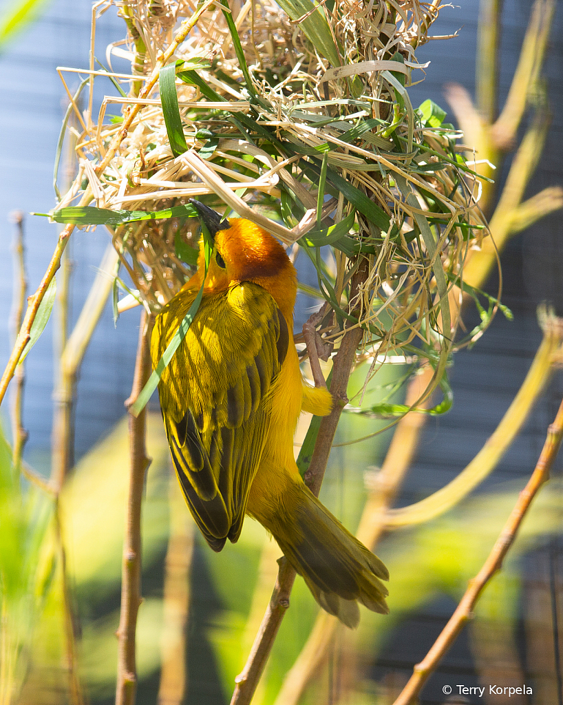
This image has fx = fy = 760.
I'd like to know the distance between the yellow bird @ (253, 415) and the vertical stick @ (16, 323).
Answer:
10.1 centimetres.
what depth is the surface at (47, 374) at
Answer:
30.4 centimetres.
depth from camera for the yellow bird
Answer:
23.8 centimetres.
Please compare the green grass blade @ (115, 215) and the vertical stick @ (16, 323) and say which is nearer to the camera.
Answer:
The green grass blade.
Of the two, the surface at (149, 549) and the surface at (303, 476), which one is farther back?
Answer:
The surface at (149, 549).
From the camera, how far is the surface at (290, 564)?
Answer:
24.7 centimetres.
